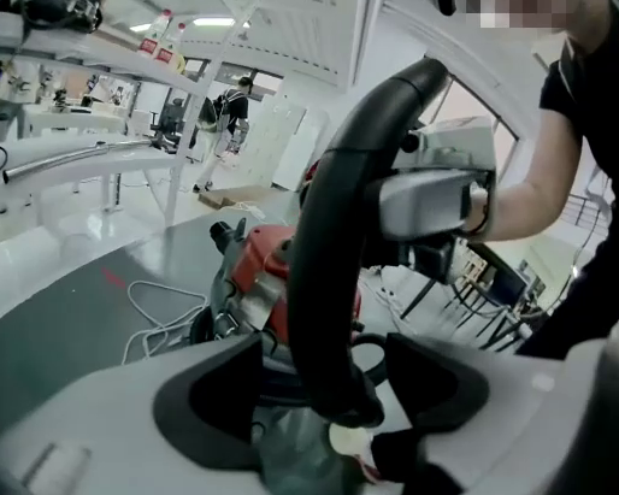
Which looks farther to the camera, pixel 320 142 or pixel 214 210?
pixel 320 142

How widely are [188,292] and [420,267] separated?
77.9 cm

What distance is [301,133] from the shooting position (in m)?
3.275

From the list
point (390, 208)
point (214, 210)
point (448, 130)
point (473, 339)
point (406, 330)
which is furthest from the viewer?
point (214, 210)

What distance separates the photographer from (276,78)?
3.372 meters

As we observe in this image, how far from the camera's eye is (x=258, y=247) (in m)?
0.319

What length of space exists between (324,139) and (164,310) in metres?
3.950

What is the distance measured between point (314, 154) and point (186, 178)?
2485mm

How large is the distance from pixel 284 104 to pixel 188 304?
3.994 metres

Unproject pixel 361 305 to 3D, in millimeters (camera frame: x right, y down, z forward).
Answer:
(331, 371, 1099)

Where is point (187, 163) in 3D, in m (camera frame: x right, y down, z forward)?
(-2.604, -1.760, 3.271)

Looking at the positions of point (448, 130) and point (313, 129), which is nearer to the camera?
point (448, 130)

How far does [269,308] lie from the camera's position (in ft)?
0.886

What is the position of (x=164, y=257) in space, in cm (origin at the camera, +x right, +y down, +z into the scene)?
(-66.4, 4.5, 71.8)

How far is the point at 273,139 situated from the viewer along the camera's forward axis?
3.331 m

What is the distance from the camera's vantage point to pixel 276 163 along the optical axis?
347.5 centimetres

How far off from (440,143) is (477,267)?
4.353 meters

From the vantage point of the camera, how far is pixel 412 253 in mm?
158

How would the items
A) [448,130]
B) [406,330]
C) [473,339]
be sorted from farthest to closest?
[473,339]
[406,330]
[448,130]

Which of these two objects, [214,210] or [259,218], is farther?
[214,210]

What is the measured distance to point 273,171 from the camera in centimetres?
353.2

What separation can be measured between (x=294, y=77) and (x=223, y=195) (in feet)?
10.957

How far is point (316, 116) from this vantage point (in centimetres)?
320.0
